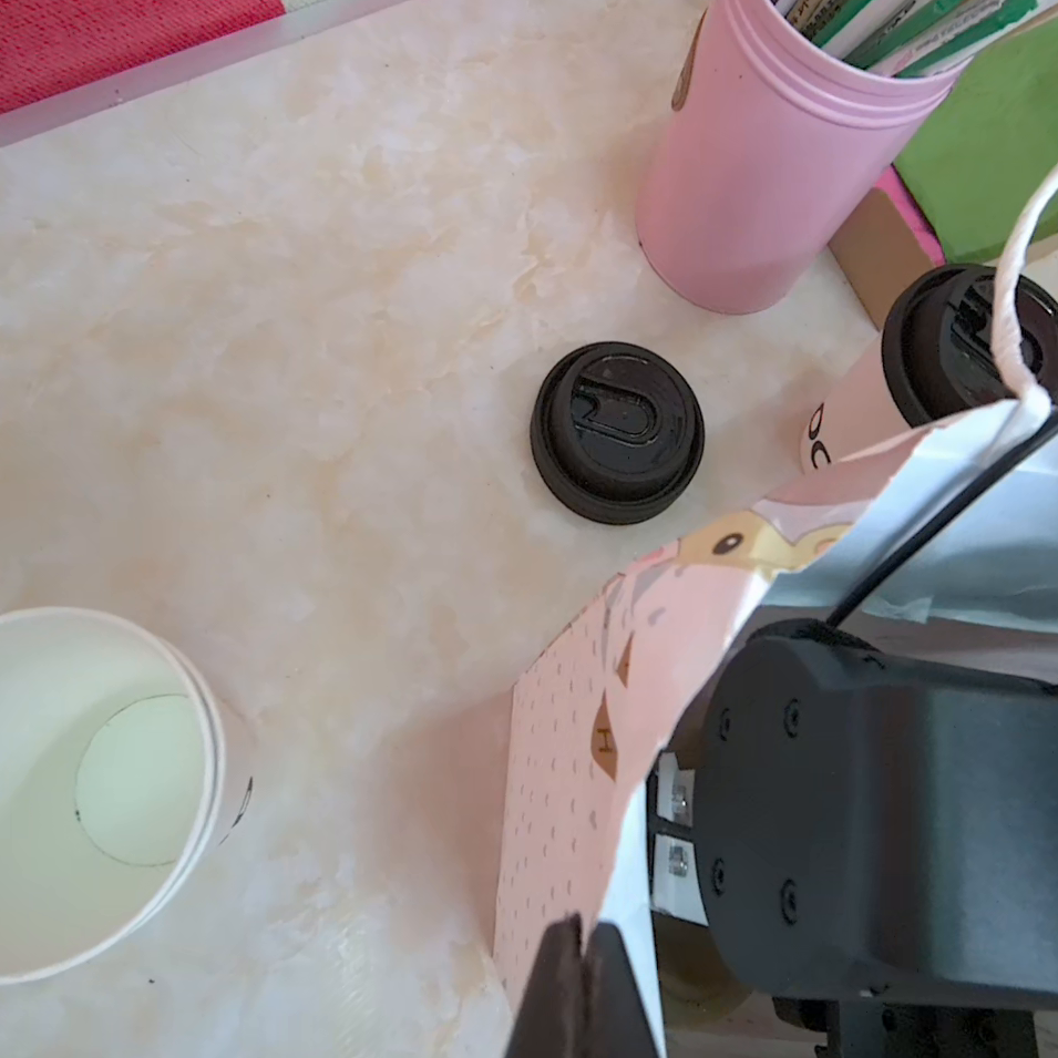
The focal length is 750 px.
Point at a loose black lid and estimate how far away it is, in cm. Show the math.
Position in the image: (616, 433)
Edge pixels: (567, 506), (664, 360)
Size in the image = sqrt((664 - 567)^2 + (506 - 360)^2) = 175 px
Real size ≈ 8.6 cm
Depth = focal length * real size / size in the image = 750 * 8.6 / 175 = 36.9 cm
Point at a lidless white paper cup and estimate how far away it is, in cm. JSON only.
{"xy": [28, 791], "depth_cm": 25.7}
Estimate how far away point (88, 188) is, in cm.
37.4
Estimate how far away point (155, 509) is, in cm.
34.0
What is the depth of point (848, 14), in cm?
29.8
